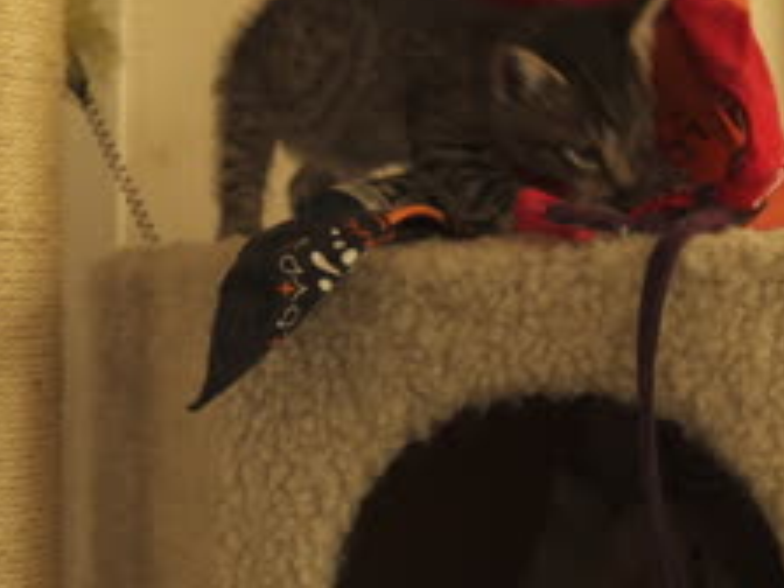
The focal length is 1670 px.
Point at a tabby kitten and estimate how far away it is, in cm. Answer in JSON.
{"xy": [439, 96], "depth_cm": 71.2}
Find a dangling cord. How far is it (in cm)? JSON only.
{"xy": [110, 152], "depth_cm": 76.3}
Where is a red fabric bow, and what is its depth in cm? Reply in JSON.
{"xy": [684, 50], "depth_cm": 64.9}
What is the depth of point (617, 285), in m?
0.525
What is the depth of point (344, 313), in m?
0.548
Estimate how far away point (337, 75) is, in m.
0.778
